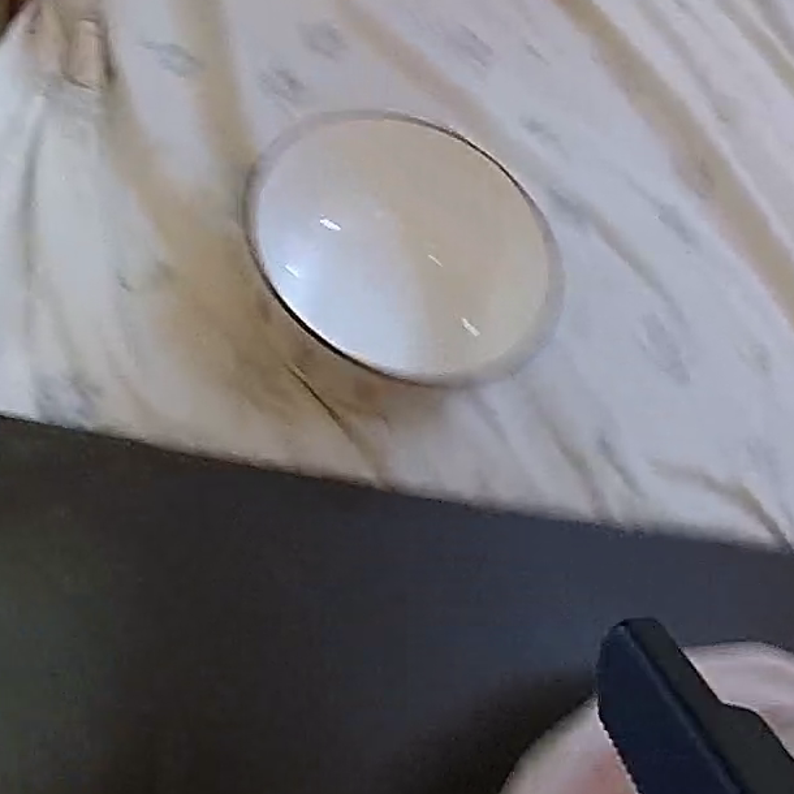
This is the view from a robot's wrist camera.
Input: For a 4.7 cm opening, is the bowl at column 398, row 242 narrow enough?
Output: No.
